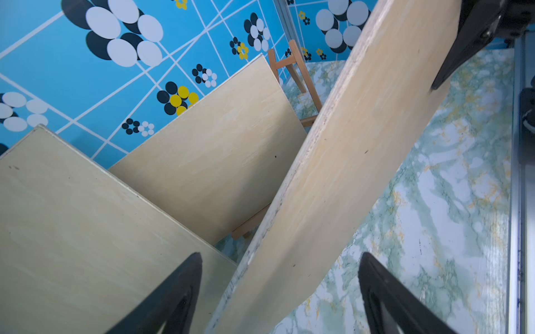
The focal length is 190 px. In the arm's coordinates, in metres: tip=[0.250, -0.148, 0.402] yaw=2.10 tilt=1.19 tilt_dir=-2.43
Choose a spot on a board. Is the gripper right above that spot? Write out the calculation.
Board: pixel (381, 105)
Spot straight below the gripper: (355, 304)
Offset right in the image ≈ 0.086 m
Offset up in the image ≈ 0.113 m
Image right, in the arm's axes = (cos(yaw), sin(yaw)) = (cos(2.10), sin(2.10)) = (-0.505, 0.863)
Image up, in the arm's axes = (-sin(yaw), cos(yaw)) = (-0.863, -0.505)
Move = offset right × image right + offset up × image up = 0.086 × (-0.505, 0.863) + 0.113 × (-0.863, -0.505) = (-0.141, 0.017) m
Goal = tip + move = (0.250, -0.148) + (-0.141, 0.017) = (0.109, -0.131) m
Length of the move = √((-0.141)² + 0.017²) = 0.142 m
Lined up (within 0.02 m)? 0.142 ≥ 0.02, so no
